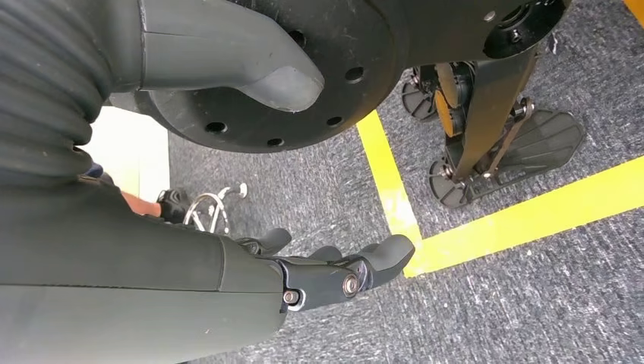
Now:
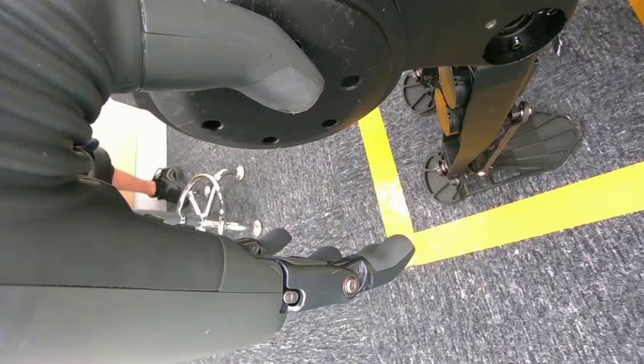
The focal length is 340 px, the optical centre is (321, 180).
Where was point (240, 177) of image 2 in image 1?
[243, 194]
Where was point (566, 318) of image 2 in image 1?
[587, 319]
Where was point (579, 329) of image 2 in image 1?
[602, 330]
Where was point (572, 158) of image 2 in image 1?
[578, 154]
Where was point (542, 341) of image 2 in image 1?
[564, 344]
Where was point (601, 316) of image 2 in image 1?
[624, 315]
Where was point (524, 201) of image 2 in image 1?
[532, 200]
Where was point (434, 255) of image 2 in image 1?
[445, 262]
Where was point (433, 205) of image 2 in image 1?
[440, 210]
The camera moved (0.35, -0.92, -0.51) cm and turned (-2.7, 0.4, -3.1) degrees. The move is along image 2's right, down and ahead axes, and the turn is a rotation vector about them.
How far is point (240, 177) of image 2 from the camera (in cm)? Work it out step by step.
Same point in image 1: (243, 194)
Lens distortion: small
With the camera's turn undone = (243, 194) rotated by (2.7, -0.4, 3.1) degrees = (240, 174)
Disparity in y = 174 - 177 = -3 px, too small to triangulate
Depth: about 118.4 cm
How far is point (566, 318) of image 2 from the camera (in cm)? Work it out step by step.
Same point in image 1: (587, 319)
Lens distortion: small
With the camera's turn undone = (587, 319) rotated by (2.7, -0.4, 3.1) degrees = (571, 314)
Disparity in x = 571 - 566 = 5 px, too small to triangulate
Depth: about 55.9 cm
